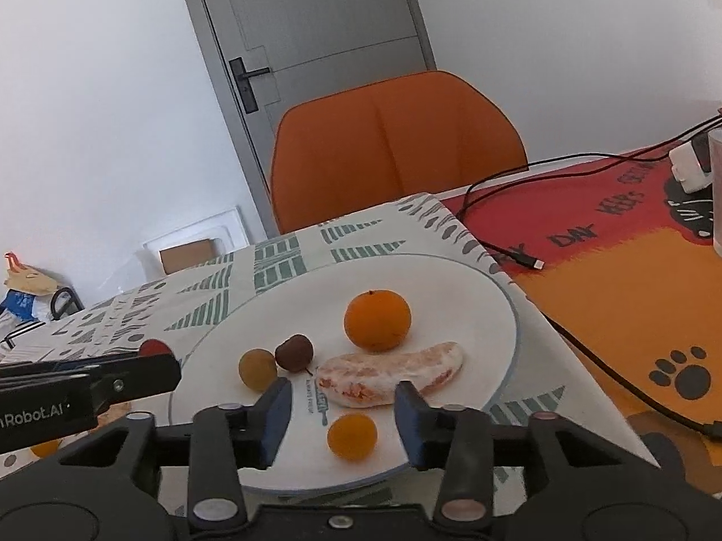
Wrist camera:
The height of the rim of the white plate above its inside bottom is 3.4cm.
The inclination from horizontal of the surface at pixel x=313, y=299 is 37°.
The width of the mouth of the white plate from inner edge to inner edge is 18.9cm.
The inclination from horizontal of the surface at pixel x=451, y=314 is 35°.
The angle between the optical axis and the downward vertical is 64°.
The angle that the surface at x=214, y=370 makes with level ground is 39°.
